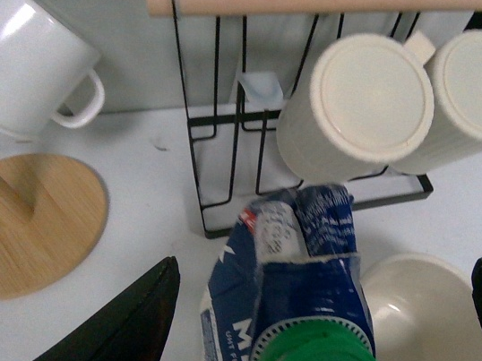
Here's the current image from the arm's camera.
how much do we shift the wrist sideways to center the fingers on the cup at (45, 59)
(in mm)
left: 138 mm

Looking through the gripper camera, what's the vertical distance between the gripper's aim line and the cup at (45, 59)? (in mm)
up: 33 mm

In the direction the gripper is pointing, how far off is the cup at (45, 59)? (in mm)
roughly 121 mm

